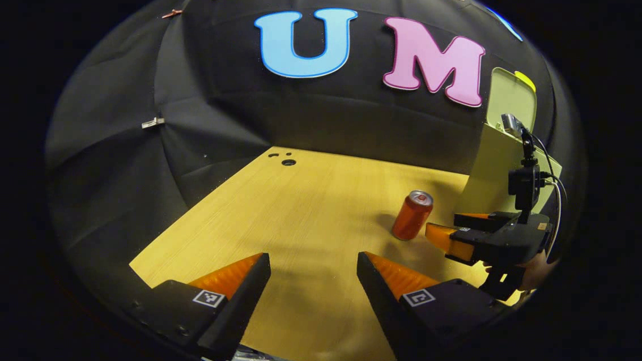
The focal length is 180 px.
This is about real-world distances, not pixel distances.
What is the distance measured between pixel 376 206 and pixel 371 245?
0.141 metres

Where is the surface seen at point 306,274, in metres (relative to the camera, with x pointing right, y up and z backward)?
(-0.023, -0.190, -0.285)

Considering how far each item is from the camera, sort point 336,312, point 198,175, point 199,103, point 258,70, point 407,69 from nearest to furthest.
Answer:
point 336,312 → point 407,69 → point 258,70 → point 199,103 → point 198,175

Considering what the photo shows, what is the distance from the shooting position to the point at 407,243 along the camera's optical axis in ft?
1.134

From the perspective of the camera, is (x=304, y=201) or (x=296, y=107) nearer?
(x=304, y=201)

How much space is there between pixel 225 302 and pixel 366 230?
1.178 feet

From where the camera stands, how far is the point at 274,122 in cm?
64.2

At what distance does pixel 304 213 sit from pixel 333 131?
1.178ft

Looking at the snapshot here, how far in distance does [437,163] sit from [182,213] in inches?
44.33

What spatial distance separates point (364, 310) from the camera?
0.215 meters

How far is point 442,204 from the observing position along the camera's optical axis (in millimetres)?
466

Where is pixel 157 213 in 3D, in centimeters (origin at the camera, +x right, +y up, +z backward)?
(-71.6, -17.2, -54.3)

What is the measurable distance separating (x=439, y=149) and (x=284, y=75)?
0.619 metres

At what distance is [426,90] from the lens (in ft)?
1.408

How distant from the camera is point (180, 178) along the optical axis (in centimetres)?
62.1

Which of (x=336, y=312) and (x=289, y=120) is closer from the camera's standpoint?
(x=336, y=312)

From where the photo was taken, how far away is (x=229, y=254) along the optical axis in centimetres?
29.7

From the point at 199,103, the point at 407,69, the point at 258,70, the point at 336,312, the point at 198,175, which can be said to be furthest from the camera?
the point at 198,175

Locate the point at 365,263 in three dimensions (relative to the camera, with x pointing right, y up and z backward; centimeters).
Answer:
(3.9, -8.2, -13.9)

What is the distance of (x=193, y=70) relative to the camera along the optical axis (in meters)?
0.480

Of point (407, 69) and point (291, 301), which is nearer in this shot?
point (291, 301)

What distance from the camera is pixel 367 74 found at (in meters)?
0.450

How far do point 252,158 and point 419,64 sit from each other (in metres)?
0.772
